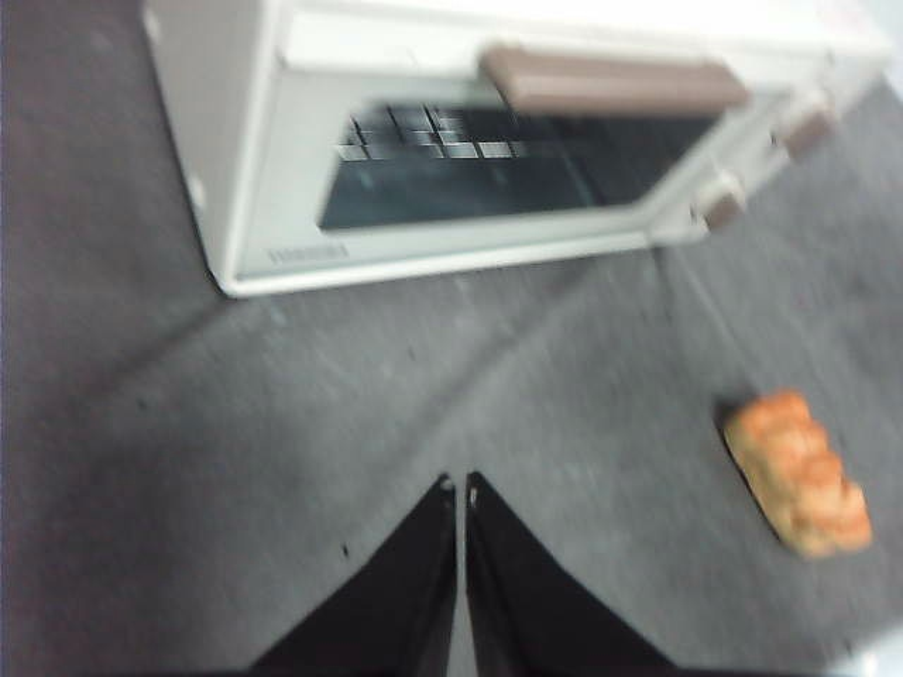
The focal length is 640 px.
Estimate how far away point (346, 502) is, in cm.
32.8
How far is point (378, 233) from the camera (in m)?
0.334
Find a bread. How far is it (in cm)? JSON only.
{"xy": [802, 473], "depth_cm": 40.3}
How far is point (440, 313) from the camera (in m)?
0.411
